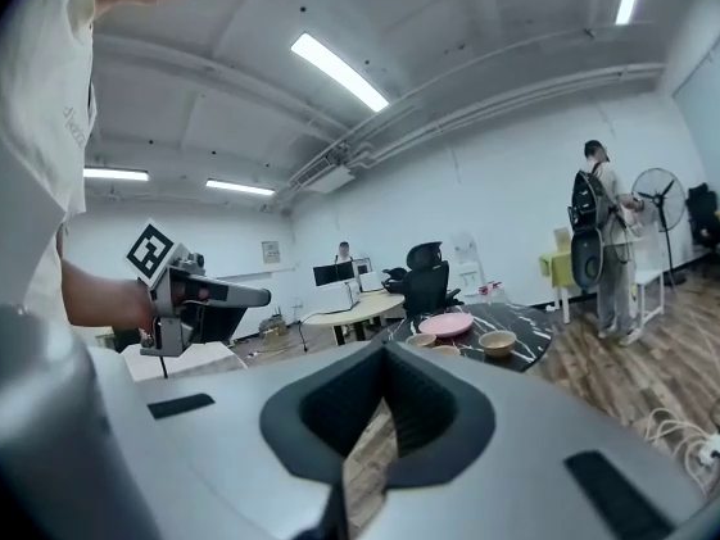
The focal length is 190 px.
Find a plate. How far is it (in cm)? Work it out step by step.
Location: (445, 326)
Edge pixels: (420, 331), (472, 320)
Size in pixels = sqrt((472 - 420)^2 + (331 - 320)^2) = 53 px
Real size: about 23.8 cm
Distance = focal length * real size / size in pixels = 190 * 23.8 / 53 = 85.3 cm
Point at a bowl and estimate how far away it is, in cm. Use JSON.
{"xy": [497, 341], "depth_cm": 54.2}
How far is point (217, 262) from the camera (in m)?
3.46
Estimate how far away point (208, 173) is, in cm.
282.4
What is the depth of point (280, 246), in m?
4.86
